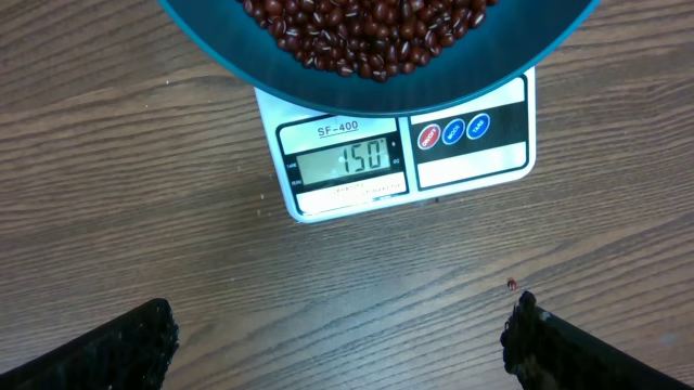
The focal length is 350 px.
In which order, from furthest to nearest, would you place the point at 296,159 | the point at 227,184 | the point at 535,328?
the point at 227,184 → the point at 296,159 → the point at 535,328

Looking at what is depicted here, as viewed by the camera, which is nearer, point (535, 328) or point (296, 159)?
point (535, 328)

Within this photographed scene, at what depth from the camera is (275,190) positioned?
226 mm

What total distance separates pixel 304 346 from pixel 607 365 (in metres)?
0.218

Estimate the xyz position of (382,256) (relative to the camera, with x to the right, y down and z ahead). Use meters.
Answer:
(0.023, 0.041, 0.238)

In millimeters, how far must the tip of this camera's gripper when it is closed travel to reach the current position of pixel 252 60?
98

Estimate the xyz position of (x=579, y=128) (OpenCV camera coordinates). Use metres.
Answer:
(0.147, -0.043, 0.222)

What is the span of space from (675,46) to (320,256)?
256 millimetres

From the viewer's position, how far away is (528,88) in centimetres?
19.6

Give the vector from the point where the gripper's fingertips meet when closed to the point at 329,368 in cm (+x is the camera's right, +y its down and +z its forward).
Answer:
(-1.3, 9.3, 16.2)

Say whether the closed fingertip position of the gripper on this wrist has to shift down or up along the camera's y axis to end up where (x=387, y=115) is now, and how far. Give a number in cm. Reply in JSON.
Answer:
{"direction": "up", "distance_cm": 6.1}

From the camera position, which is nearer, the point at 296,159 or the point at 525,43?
the point at 525,43

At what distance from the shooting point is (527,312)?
9.1 cm

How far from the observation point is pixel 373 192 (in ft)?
0.697

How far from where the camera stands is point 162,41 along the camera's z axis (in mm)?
204

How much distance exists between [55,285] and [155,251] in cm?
7.4

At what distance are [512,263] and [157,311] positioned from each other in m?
0.224

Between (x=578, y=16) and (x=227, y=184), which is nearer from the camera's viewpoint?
(x=578, y=16)

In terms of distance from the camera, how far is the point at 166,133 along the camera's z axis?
215mm

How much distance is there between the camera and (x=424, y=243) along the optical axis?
9.33 inches

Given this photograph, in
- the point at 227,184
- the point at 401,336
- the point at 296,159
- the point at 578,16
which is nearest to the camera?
the point at 578,16

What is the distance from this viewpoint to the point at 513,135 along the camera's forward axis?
0.675 feet

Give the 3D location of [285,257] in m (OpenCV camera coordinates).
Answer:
(-0.042, 0.041, 0.236)

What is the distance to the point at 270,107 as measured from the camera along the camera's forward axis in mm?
194

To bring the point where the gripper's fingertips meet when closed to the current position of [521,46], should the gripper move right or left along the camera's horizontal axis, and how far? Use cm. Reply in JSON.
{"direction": "right", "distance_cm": 6.4}

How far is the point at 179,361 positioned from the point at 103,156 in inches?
5.94

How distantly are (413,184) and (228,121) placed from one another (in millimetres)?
119
